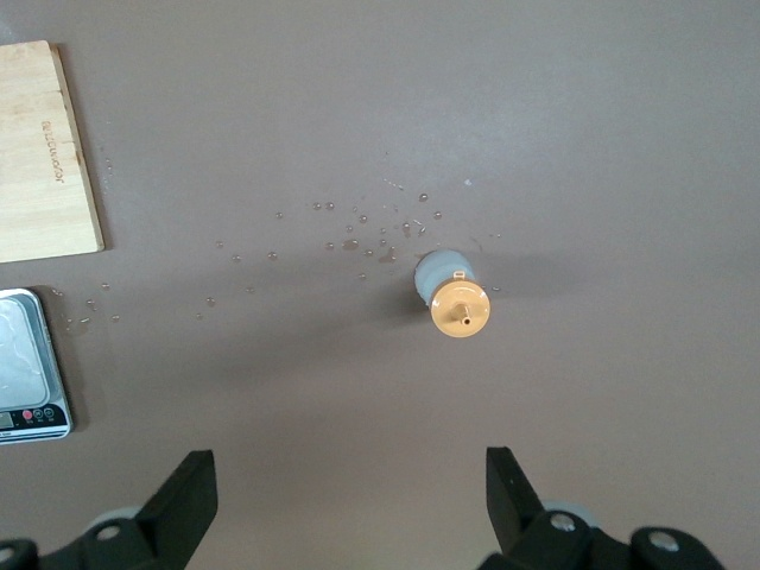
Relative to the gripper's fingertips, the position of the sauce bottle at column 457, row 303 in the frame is higher.
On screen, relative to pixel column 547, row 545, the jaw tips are higher.
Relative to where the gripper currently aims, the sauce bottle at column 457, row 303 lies 8.0 centimeters to the right and 1.6 centimeters up.
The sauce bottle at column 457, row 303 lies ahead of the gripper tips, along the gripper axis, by 24.8 centimeters.
